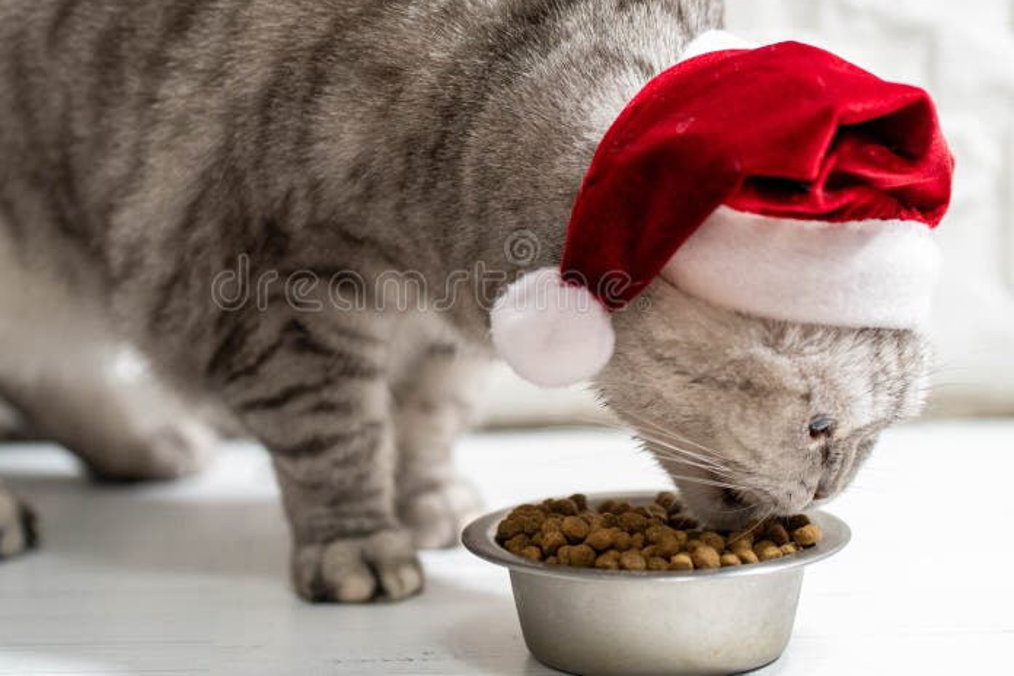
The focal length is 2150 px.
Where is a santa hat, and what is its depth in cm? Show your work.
Location: (745, 207)
Edge pixels: (491, 312), (937, 133)
Size in pixels = sqrt((937 - 491)^2 + (312 - 133)^2) = 481 px
Actual size ≈ 15.4 cm
Distance = focal length * actual size / size in pixels = 2150 * 15.4 / 481 = 68.8 cm
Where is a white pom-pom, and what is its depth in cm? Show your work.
Location: (551, 329)
Edge pixels: (498, 299), (608, 362)
Size in pixels = sqrt((608 - 498)^2 + (362 - 299)^2) = 127 px
Actual size ≈ 4.2 cm
Distance = focal length * actual size / size in pixels = 2150 * 4.2 / 127 = 71.1 cm
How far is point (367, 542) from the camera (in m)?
0.859
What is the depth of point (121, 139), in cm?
87.9
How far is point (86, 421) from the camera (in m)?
1.055
